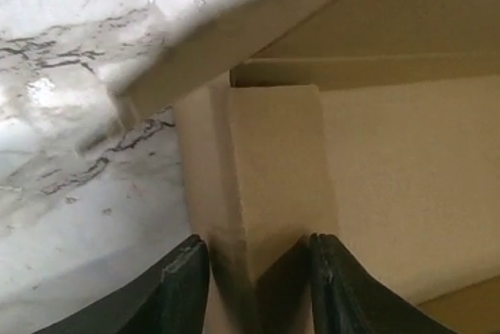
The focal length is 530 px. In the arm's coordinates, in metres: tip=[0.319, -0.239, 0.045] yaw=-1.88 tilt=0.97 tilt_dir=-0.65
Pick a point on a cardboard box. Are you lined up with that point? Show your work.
Cardboard box: at (439, 98)
Spot straight below the gripper: (259, 244)
Offset right in the picture ≈ 0.094 m
Offset up in the picture ≈ 0.052 m
Picture right, in the arm's axes = (cos(yaw), sin(yaw)) = (cos(-1.88), sin(-1.88)) = (-0.304, -0.953)
Picture up, in the arm's axes = (-sin(yaw), cos(yaw)) = (0.953, -0.304)
Move = offset right × picture right + offset up × picture up = 0.094 × (-0.304, -0.953) + 0.052 × (0.953, -0.304) = (0.021, -0.105) m
Target = tip + move = (0.319, -0.239) + (0.021, -0.105) = (0.340, -0.344) m
Distance to move = √(0.021² + (-0.105)²) = 0.107 m
Lined up (within 0.02 m)? 0.107 ≥ 0.02, so no
